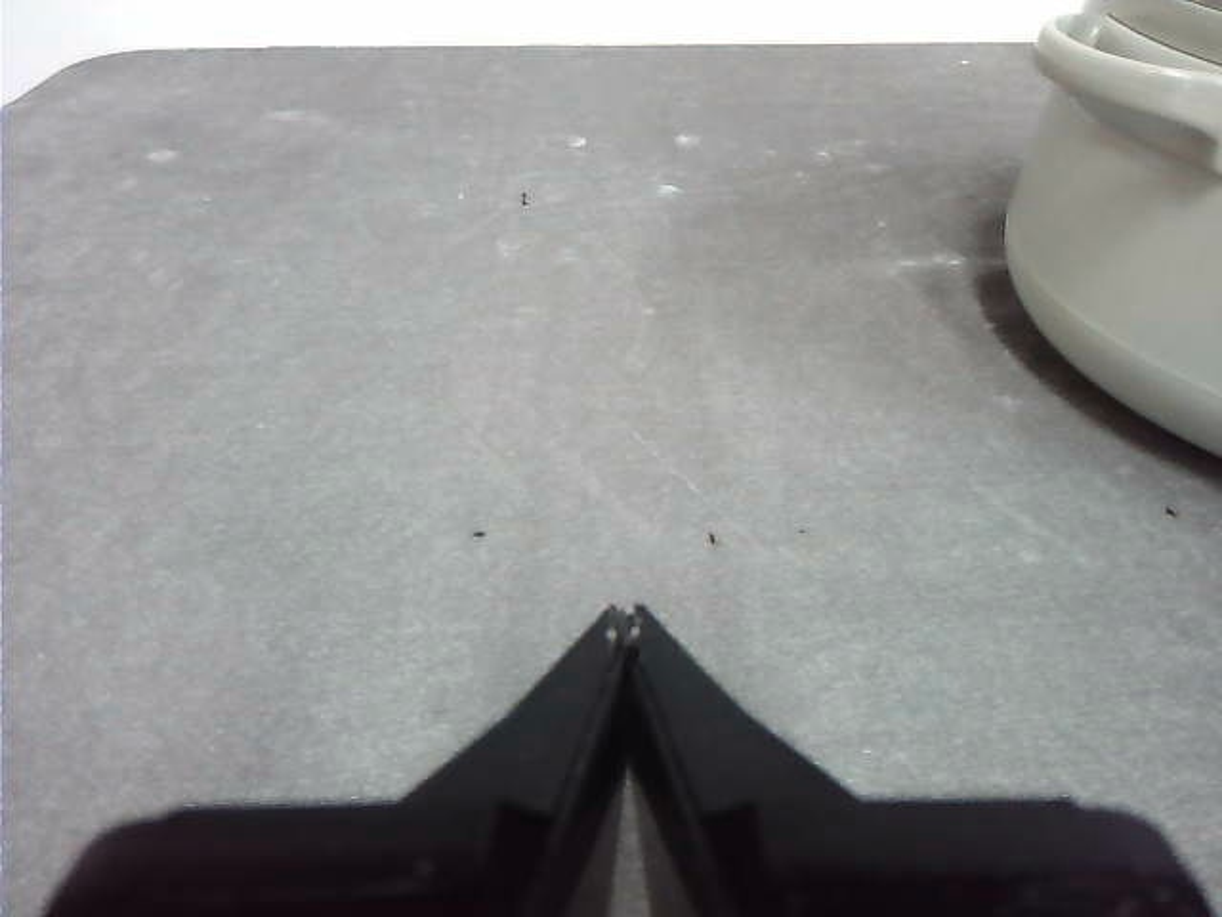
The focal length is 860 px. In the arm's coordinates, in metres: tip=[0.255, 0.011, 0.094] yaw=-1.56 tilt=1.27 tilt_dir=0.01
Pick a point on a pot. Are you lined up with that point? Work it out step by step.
Pot: pixel (1114, 220)
Spot straight below the gripper: (622, 910)
Gap right in the image ~ 0.154 m
Gap up in the image ~ 0.175 m
Image right, in the arm's axes = (cos(yaw), sin(yaw)) = (cos(-1.56), sin(-1.56)) = (0.011, -1.000)
Image up, in the arm's axes = (-sin(yaw), cos(yaw)) = (1.000, 0.011)
Move = gap right * image right + gap up * image up = 0.154 * (0.011, -1.000) + 0.175 * (1.000, 0.011) = (0.177, -0.152) m
New position = tip + move = (0.255, 0.011) + (0.177, -0.152) = (0.432, -0.141) m
Length of the move = sqrt(0.177**2 + (-0.152)**2) = 0.233 m
Lined up (within 0.02 m)? 0.233 >= 0.02, so no
